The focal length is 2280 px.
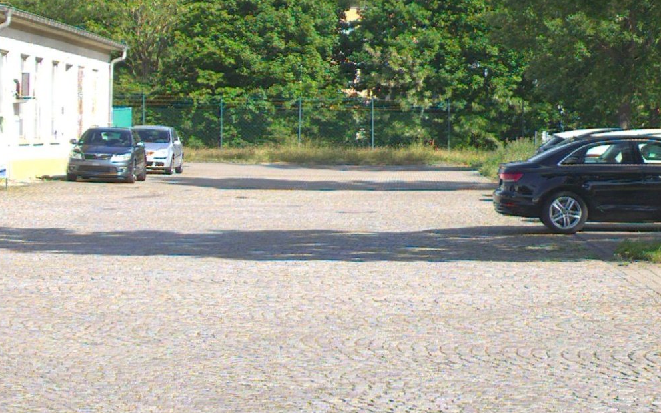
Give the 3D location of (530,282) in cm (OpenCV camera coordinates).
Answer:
(202, 77, 2317)

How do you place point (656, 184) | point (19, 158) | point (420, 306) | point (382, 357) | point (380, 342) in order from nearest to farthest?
point (382, 357), point (380, 342), point (420, 306), point (656, 184), point (19, 158)

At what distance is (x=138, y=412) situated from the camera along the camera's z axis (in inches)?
496

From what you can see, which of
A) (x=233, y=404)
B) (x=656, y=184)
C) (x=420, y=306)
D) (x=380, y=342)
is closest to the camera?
(x=233, y=404)

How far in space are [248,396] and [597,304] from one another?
7.46 metres

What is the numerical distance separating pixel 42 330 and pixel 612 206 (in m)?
17.3

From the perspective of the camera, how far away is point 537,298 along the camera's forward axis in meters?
20.8

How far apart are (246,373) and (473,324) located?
4.01m

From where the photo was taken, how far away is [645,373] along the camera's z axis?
14418 millimetres

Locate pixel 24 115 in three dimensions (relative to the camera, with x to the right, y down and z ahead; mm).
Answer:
(-7689, -2284, 57841)

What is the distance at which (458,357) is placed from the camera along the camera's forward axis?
50.4 feet

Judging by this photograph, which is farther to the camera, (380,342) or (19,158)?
(19,158)

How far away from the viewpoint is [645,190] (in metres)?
33.2

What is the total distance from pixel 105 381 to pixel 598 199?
20.1 m

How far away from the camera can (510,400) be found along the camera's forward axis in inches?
516

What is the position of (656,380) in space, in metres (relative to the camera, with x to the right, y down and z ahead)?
(2.01, 1.07, 14.05)

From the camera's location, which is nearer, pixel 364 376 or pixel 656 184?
pixel 364 376

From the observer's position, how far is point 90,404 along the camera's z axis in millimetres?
12985

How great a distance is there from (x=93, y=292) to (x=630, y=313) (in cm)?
517

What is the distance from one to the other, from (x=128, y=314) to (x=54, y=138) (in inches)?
1690

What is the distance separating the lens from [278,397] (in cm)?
1320

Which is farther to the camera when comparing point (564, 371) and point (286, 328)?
point (286, 328)

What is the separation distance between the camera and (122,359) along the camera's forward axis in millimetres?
15345
